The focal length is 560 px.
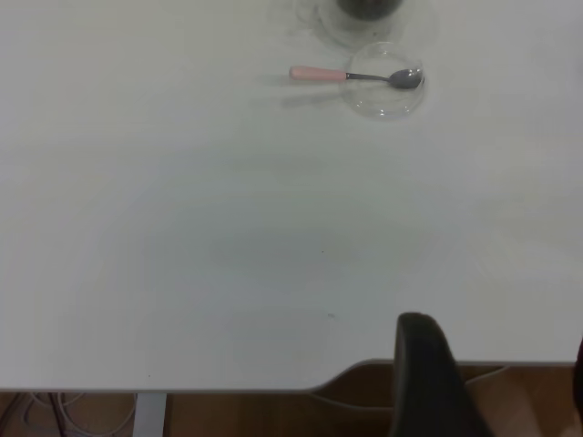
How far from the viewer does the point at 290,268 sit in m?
0.492

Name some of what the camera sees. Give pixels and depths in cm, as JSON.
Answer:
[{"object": "spoon", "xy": [351, 76], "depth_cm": 57.8}]

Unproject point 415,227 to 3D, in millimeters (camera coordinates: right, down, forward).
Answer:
(109, 2, 514)

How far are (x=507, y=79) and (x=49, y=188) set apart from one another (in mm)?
467

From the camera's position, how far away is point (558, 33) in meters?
0.617

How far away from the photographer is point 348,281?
1.607ft

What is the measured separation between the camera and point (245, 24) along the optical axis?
60.3 cm

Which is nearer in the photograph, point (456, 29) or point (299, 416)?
point (456, 29)

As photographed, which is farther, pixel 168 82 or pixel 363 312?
pixel 168 82

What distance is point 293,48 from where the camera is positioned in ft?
1.943

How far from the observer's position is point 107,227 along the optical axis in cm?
50.0

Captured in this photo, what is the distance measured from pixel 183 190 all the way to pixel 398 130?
219 millimetres

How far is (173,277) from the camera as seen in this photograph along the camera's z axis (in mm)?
484

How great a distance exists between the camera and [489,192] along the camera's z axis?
0.532m

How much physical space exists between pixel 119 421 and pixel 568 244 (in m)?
1.007

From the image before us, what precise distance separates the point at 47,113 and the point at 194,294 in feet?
0.778

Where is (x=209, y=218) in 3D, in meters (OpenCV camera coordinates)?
(-0.080, -0.007, 0.508)

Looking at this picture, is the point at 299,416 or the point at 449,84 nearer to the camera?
the point at 449,84
